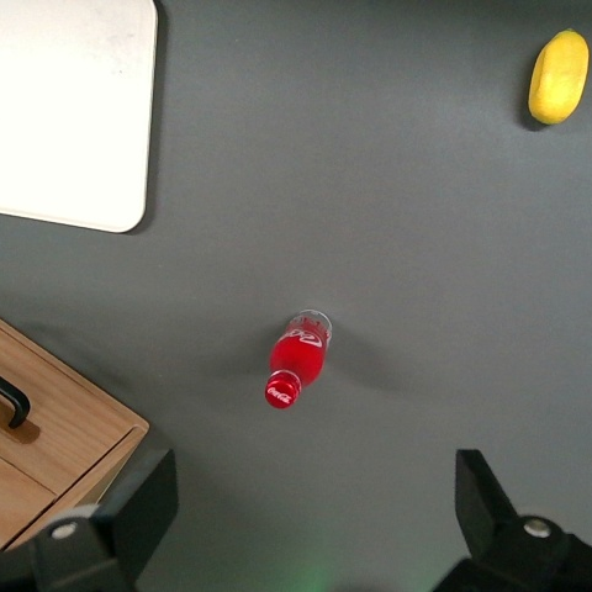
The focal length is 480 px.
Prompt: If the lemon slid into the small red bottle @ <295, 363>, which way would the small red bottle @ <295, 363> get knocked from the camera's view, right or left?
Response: left

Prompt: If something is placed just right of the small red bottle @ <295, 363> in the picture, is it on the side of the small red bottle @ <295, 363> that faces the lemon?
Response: yes

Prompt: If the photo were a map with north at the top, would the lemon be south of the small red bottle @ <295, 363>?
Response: no

